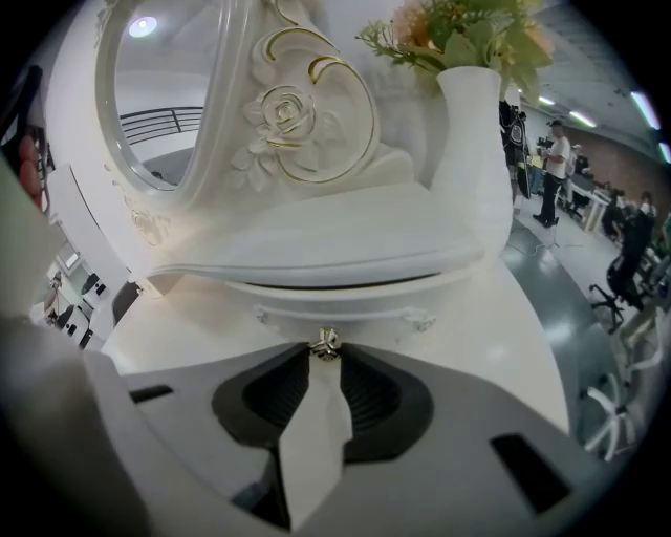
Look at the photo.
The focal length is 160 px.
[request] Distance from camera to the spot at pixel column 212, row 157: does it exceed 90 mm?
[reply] Yes
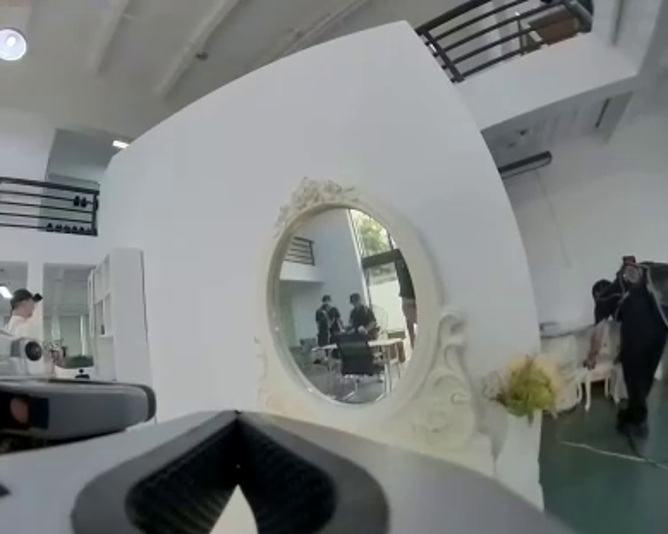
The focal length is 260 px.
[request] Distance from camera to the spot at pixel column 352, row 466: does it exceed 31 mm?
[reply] Yes
